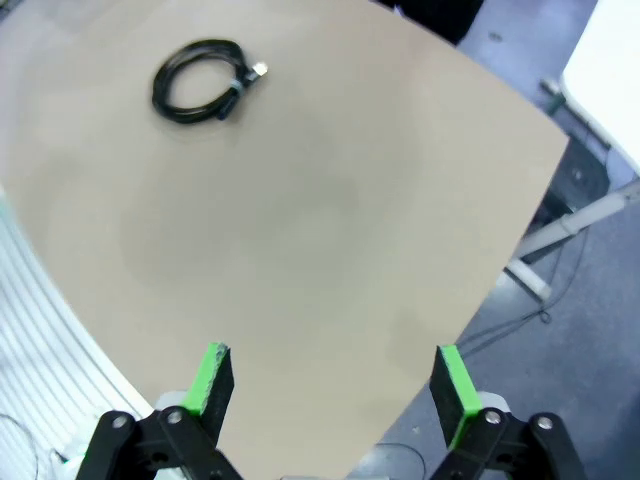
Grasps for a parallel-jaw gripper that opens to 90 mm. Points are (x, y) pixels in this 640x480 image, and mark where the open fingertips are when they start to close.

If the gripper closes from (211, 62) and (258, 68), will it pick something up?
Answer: No

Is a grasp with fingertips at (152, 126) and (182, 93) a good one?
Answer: Yes

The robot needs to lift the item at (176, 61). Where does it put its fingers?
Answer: [[225, 71], [254, 58]]

